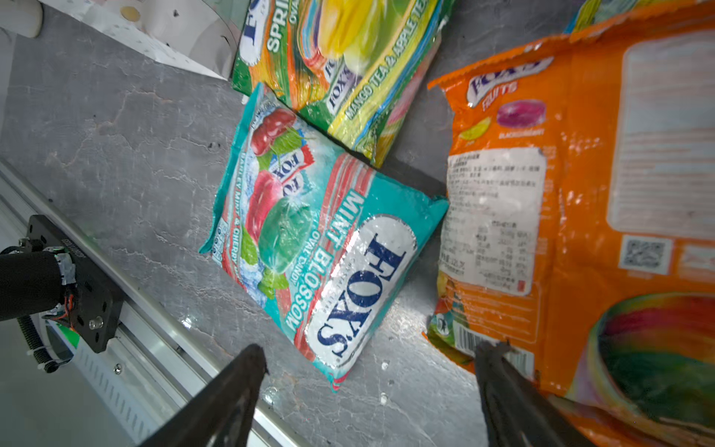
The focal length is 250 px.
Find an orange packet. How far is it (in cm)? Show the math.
Location: (577, 255)
Edge pixels: (570, 34), (570, 398)
Size in pixels = 398 - 34 = 364 px
True size ≈ 13.1 cm
Depth = focal length * true size / size in pixels = 250 * 13.1 / 364 = 9.0 cm
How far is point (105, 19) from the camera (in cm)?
17.5
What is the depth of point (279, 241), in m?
0.15
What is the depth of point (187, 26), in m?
0.17
